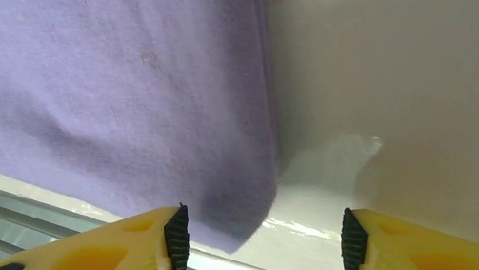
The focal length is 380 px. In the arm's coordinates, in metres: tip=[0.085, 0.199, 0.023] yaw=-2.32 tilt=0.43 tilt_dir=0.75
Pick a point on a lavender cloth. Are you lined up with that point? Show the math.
Lavender cloth: pixel (113, 92)
Where the gripper would land: (286, 193)
Offset right in the picture: about -0.055 m
Offset up in the picture: about 0.023 m
Picture right, in the arm's axes = (cos(yaw), sin(yaw)) = (cos(-2.32), sin(-2.32)) = (-0.681, -0.732)
Picture up, in the arm's axes = (-sin(yaw), cos(yaw)) = (0.732, -0.681)
Move = offset right * picture right + offset up * picture up = -0.055 * (-0.681, -0.732) + 0.023 * (0.732, -0.681) = (0.054, 0.025) m
Target = tip + move = (0.085, 0.199) + (0.054, 0.025) = (0.139, 0.224) m
Distance to move = sqrt(0.054^2 + 0.025^2) = 0.060 m
Lined up (within 0.02 m)? 0.060 >= 0.02, so no
